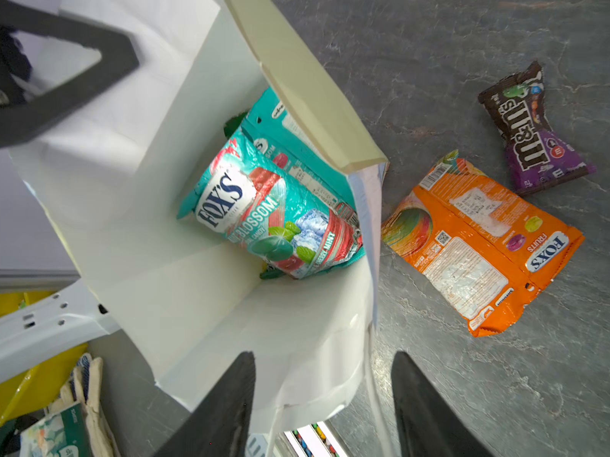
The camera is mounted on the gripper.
How distant is the surface at (551, 182) from the surface at (545, 293)?
Options: 45.3 cm | 10.2 cm | 21.5 cm | 4.9 cm
Answer: 10.2 cm
Which is the more distant of the surface at (588, 184) and the surface at (37, 345)?
Options: the surface at (37, 345) | the surface at (588, 184)
Answer: the surface at (37, 345)
Camera-to-surface at (413, 210) range?
Options: 52.2 cm | 28.6 cm
Answer: 28.6 cm
Along the viewing direction, how far away is the surface at (551, 182)?
Options: 23.7 cm | 11.6 cm | 33.9 cm | 16.6 cm
Answer: 23.7 cm
